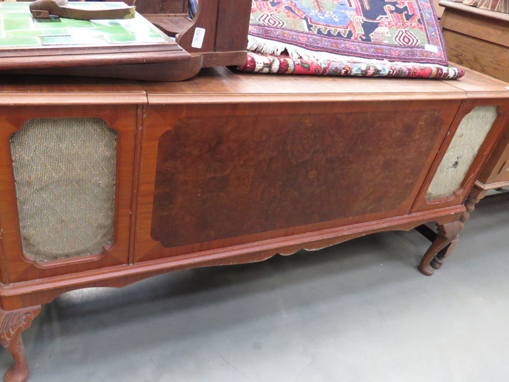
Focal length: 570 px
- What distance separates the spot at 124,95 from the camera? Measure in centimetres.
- 119.4 cm
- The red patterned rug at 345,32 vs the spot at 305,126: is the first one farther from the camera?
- yep
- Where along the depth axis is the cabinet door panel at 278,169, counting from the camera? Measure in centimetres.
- 146.4 cm
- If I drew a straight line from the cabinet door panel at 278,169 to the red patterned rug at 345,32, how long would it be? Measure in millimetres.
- 511 mm
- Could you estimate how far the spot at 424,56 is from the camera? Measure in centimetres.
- 174.0 cm
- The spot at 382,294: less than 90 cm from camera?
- nope
